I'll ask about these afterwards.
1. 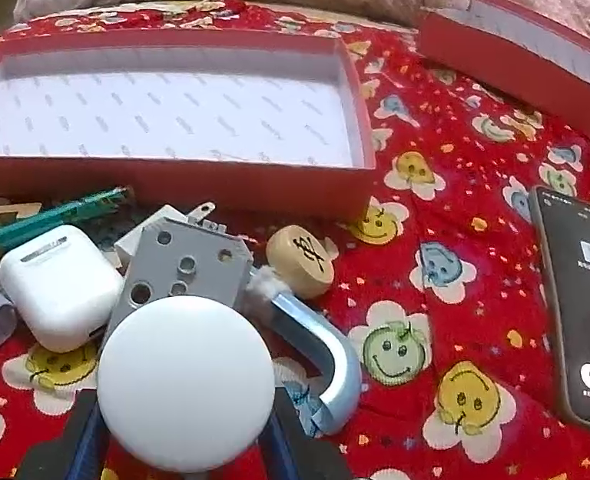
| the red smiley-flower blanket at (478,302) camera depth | 20.4 centimeters. |
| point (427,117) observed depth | 33.8 centimeters. |
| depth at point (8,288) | 16.2 centimeters. |
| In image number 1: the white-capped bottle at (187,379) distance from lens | 9.7 centimeters. |
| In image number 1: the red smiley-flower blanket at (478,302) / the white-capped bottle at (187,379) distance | 15.2 centimeters. |
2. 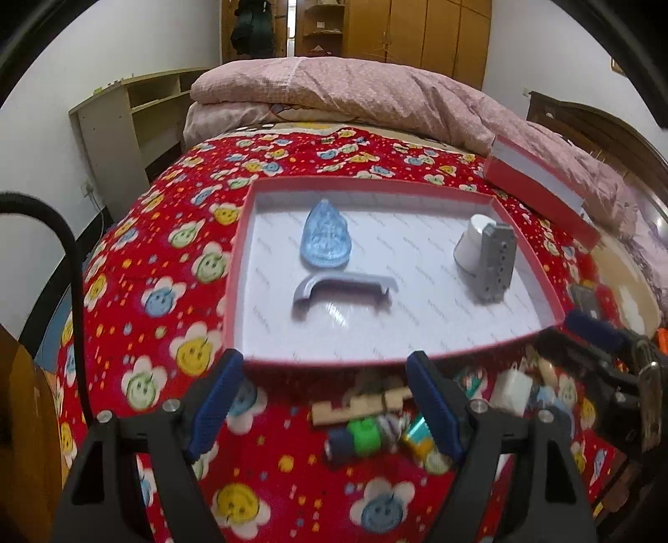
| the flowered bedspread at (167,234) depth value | 22.3 centimeters. |
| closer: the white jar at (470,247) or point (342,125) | The white jar at (470,247). |
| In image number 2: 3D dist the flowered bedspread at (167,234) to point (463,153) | 71.6 centimeters. |
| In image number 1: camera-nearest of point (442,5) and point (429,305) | Point (429,305). |
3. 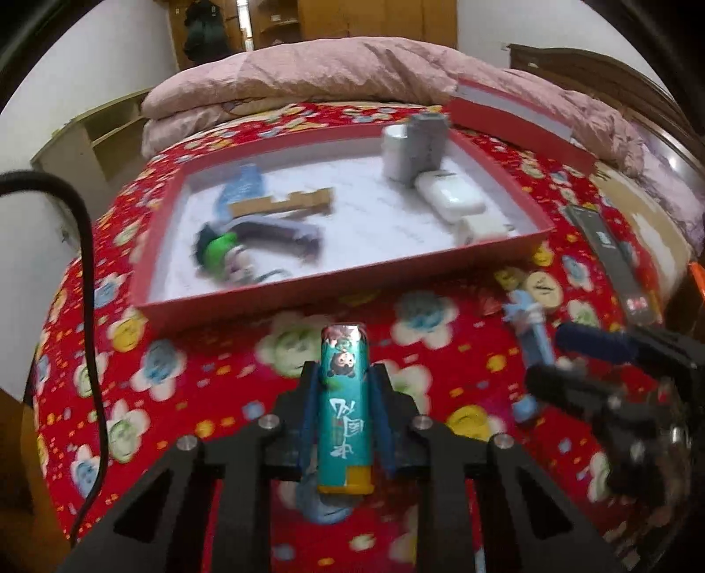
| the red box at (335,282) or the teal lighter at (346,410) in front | The teal lighter. |
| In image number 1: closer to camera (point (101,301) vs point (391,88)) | Point (101,301). |
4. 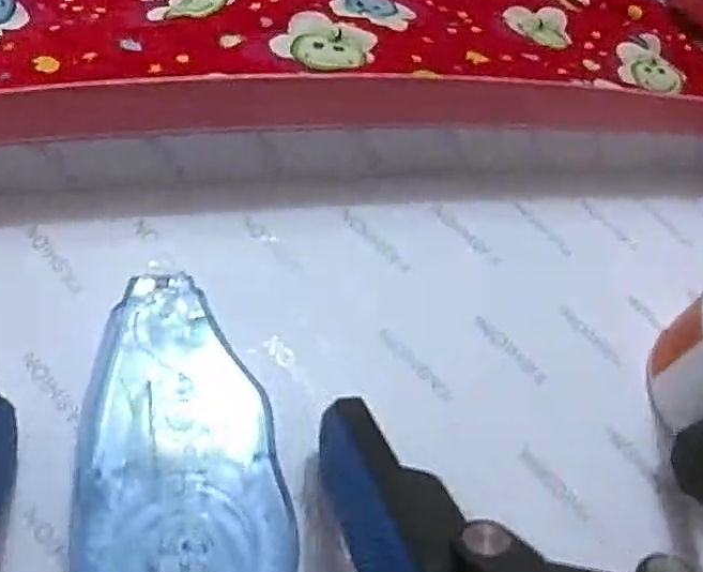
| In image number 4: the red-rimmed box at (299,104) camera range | 15.8 centimeters. |
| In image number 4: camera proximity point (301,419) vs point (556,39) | Point (301,419). |
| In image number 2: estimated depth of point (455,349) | 17.2 centimeters. |
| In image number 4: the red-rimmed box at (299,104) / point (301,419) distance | 7.6 centimeters. |
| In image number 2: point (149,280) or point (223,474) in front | Point (223,474). |
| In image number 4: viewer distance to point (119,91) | 14.0 centimeters. |
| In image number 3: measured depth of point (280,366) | 13.5 centimeters. |
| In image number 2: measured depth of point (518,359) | 16.8 centimeters. |
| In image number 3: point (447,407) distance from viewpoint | 12.1 centimeters. |
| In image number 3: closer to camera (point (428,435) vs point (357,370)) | Point (428,435). |
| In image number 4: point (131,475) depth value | 11.1 centimeters. |
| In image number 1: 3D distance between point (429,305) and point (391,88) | 20.5 centimeters. |
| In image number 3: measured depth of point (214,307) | 13.0 centimeters. |
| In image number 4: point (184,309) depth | 13.1 centimeters. |
